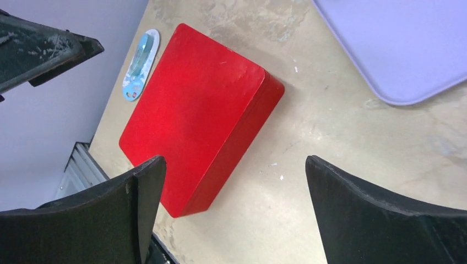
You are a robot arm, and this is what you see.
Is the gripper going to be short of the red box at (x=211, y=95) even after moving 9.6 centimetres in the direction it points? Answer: Yes
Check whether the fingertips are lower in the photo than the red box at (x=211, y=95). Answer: Yes
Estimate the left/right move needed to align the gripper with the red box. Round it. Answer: 3 centimetres to the left
